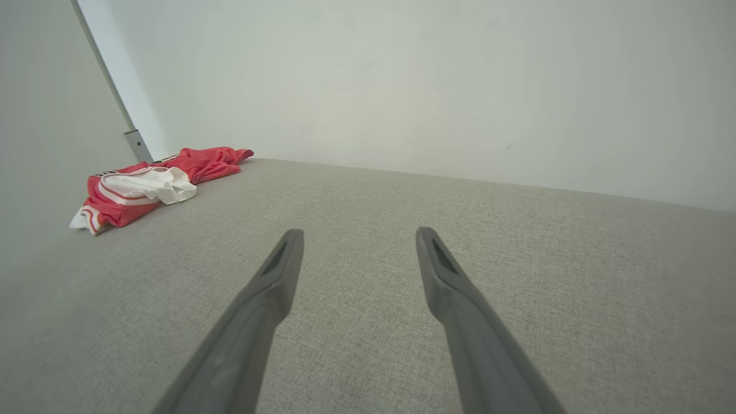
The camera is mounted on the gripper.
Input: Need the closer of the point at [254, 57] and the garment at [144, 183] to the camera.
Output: the garment at [144, 183]
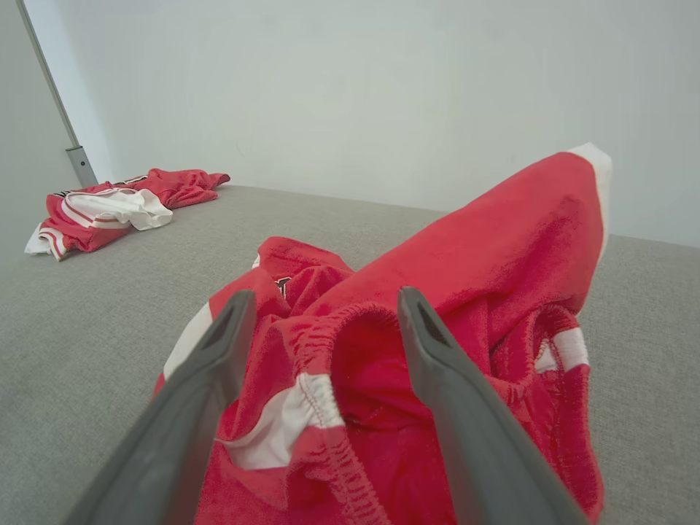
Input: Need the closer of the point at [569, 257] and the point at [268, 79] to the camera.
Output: the point at [569, 257]
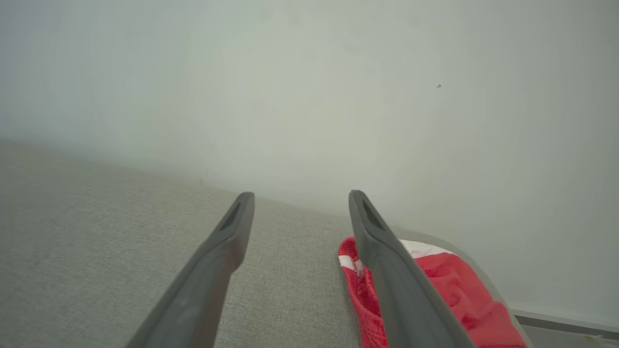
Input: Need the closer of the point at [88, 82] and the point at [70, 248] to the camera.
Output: the point at [70, 248]
